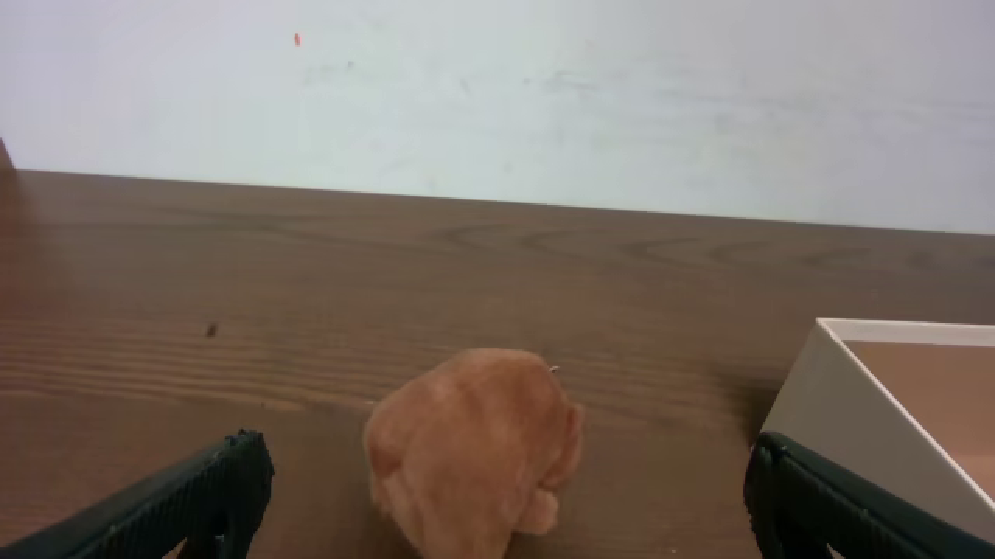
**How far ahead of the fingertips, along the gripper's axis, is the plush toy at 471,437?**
9.2 centimeters

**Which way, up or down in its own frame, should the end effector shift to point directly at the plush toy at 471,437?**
down

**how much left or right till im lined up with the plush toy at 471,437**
1.1 centimeters to the left

